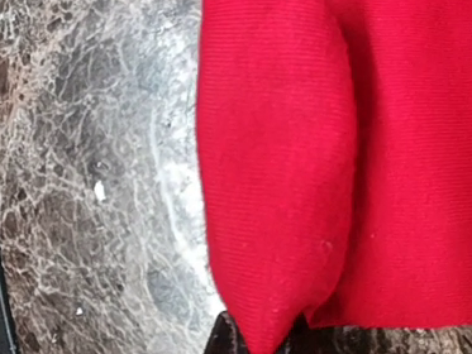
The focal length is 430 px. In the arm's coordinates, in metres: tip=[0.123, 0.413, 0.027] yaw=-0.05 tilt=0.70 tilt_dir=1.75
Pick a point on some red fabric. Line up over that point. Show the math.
Red fabric: pixel (433, 149)
Going straight down, the gripper lands at: (261, 336)
Error right in the picture ≈ 0.034 m
Error up in the picture ≈ 0.036 m
Picture right, in the arm's axes = (cos(yaw), sin(yaw)) = (cos(-0.05), sin(-0.05)) = (0.999, -0.050)
Picture up, in the arm's axes = (-sin(yaw), cos(yaw)) = (0.050, 0.999)
Move = error right × picture right + error up × picture up = 0.034 × (0.999, -0.050) + 0.036 × (0.050, 0.999) = (0.036, 0.034) m
New position = tip + move = (0.123, 0.413) + (0.036, 0.034) = (0.159, 0.447) m
Length of the move = √(0.036² + 0.034²) = 0.050 m
Already lined up (within 0.02 m)? 0.050 ≥ 0.02, so no
